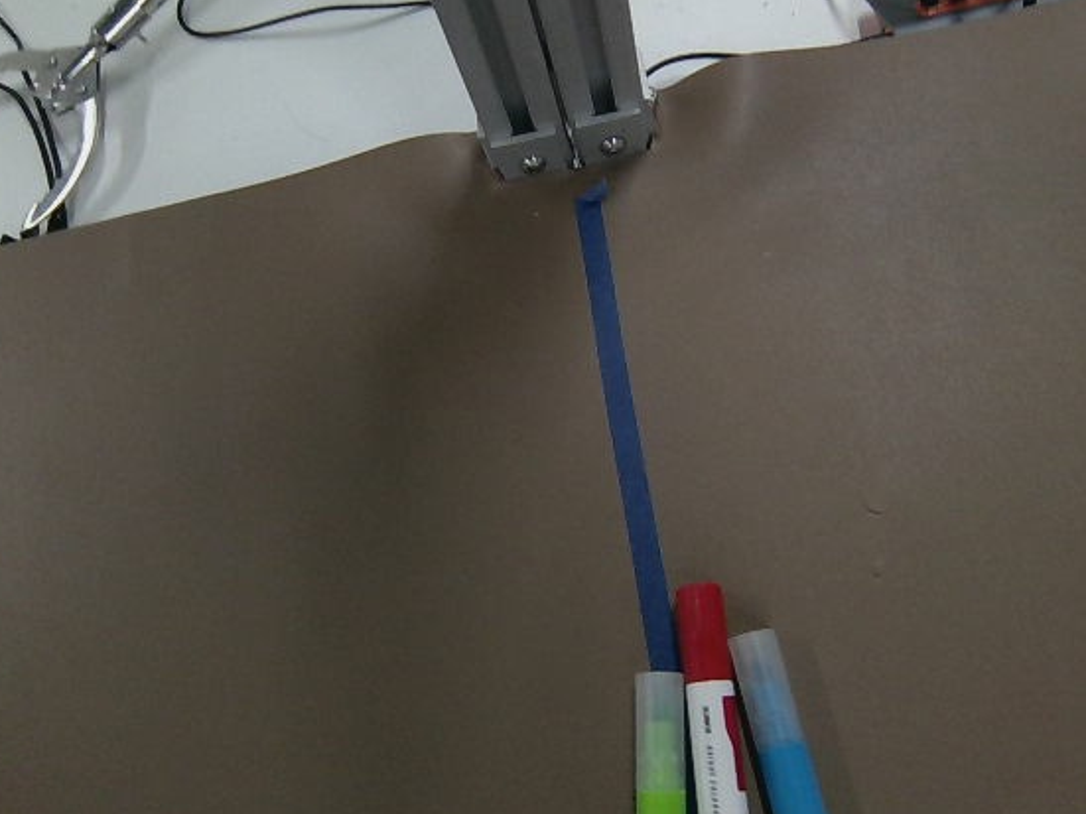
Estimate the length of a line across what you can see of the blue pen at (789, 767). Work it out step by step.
Real size ~ 1.5 cm
Edge pixels: (763, 775), (811, 762)
Apparent size = sqrt((811 - 763)**2 + (775 - 762)**2) = 50 px
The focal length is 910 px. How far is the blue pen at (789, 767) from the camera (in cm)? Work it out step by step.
Depth = focal length * real size / apparent size = 910 * 1.5 / 50 = 27.3 cm
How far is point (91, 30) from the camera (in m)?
0.548
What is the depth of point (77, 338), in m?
0.383
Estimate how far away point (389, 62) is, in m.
0.547
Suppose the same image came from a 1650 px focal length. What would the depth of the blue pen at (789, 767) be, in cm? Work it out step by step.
Depth = focal length * real size / apparent size = 1650 * 1.5 / 50 = 49.5 cm
